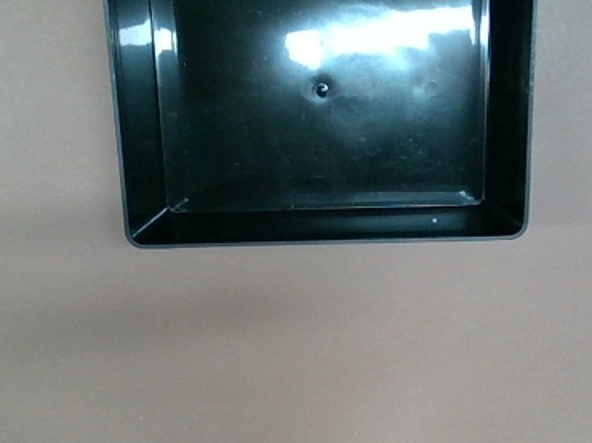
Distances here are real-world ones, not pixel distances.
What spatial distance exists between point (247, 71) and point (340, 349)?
0.928 ft

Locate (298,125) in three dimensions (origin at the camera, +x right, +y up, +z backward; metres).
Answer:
(0.003, 0.089, -0.579)

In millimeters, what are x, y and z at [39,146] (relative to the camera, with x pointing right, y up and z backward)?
(-243, 71, -595)

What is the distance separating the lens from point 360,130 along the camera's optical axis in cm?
57.7

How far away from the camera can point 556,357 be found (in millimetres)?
603

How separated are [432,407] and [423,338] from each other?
2.97 inches

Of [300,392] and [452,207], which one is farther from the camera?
[300,392]

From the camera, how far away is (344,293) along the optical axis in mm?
605

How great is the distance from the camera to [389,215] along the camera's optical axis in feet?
1.88

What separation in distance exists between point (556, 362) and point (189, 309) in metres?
0.37

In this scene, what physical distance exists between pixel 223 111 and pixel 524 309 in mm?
347

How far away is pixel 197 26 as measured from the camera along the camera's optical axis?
22.38 inches

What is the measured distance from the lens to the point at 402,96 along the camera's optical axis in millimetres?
569

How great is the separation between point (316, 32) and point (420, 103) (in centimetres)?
11.4

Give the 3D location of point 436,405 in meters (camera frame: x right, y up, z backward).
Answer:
(0.143, -0.188, -0.620)

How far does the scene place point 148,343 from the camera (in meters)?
0.62

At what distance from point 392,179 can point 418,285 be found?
0.350 feet

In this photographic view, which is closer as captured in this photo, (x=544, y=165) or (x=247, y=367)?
(x=544, y=165)

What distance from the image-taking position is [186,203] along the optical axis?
23.53 inches

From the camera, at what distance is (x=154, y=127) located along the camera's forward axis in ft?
1.86

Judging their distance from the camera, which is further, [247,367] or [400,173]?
[247,367]
